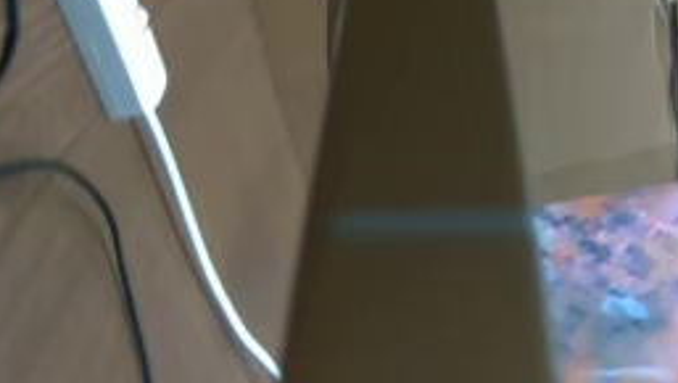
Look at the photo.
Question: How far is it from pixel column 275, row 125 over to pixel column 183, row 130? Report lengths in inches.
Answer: approx 11.1 in

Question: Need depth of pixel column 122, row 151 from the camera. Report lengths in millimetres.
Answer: 553 mm, roughly.

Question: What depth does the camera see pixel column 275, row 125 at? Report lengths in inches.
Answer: Depth: 37.0 in.

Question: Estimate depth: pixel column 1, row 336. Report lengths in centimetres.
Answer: Close to 39.9 cm.

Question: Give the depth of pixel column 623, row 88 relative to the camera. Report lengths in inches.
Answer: Depth: 37.3 in.

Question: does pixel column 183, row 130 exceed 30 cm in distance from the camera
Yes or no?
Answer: Yes

